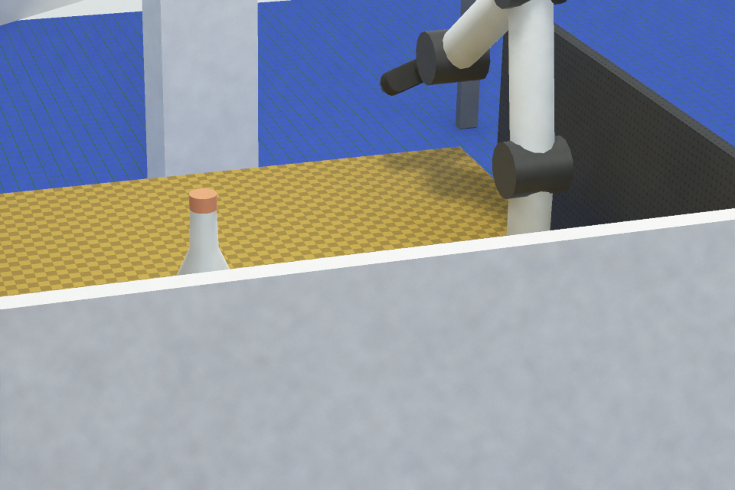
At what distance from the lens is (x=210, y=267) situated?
1.896 m

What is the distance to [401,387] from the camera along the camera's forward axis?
136.6cm

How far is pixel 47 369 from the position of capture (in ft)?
4.135

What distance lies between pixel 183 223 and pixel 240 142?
6.048 feet

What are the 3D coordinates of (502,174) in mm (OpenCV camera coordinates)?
(182, -95, 2361)

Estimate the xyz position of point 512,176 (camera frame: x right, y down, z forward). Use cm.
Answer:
(19.3, -9.1, 233.1)

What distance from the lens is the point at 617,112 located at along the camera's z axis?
2.471 meters

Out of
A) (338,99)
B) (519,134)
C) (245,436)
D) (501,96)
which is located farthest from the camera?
(338,99)

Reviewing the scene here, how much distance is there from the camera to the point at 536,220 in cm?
237.0

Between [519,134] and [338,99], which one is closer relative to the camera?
[519,134]

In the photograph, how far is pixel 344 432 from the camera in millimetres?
1366

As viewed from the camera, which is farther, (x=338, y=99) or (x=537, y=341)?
(x=338, y=99)

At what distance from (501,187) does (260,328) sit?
110.7cm

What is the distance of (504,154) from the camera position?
7.704ft

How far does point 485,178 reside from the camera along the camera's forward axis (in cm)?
274.9

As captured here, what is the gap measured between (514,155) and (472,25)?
0.210 meters

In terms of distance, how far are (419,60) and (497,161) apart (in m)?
0.262

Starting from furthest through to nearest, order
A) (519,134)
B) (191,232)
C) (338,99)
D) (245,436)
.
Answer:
(338,99)
(519,134)
(191,232)
(245,436)

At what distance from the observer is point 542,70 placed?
2.307m

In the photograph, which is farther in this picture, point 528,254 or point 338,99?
point 338,99

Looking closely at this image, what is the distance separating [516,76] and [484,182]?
434 mm

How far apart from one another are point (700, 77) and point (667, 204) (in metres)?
3.635

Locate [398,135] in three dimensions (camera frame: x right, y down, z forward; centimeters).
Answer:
(9.4, -33.1, 532.0)
